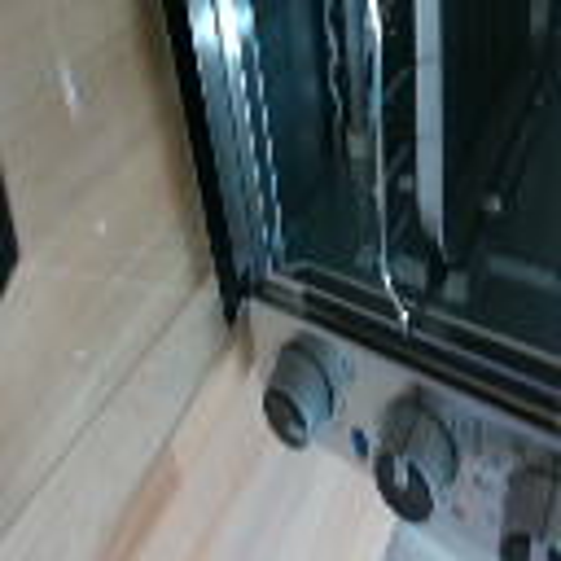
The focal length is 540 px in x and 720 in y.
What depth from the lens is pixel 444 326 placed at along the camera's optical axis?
0.242m

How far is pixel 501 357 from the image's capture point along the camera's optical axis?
0.754ft

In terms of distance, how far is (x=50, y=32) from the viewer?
19.5 centimetres

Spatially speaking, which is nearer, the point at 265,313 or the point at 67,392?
the point at 67,392

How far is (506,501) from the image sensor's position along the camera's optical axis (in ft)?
0.763

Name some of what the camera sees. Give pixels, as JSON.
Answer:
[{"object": "oven", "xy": [374, 199]}]

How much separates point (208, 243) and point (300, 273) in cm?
5.0

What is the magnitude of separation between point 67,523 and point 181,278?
0.319 feet

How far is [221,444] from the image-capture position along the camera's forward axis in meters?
0.336

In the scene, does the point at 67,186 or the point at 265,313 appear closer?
the point at 67,186

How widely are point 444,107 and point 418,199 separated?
3.2 cm

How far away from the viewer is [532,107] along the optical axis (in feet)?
1.031

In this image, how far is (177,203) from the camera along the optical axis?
10.28 inches

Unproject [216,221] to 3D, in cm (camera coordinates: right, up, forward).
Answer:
(-3.1, 2.1, 25.9)

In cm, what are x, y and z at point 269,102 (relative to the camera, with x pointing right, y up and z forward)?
(-0.6, 6.6, 27.2)

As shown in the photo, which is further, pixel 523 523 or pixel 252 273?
pixel 252 273

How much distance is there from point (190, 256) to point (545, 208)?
0.180 metres

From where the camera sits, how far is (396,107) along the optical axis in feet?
0.734
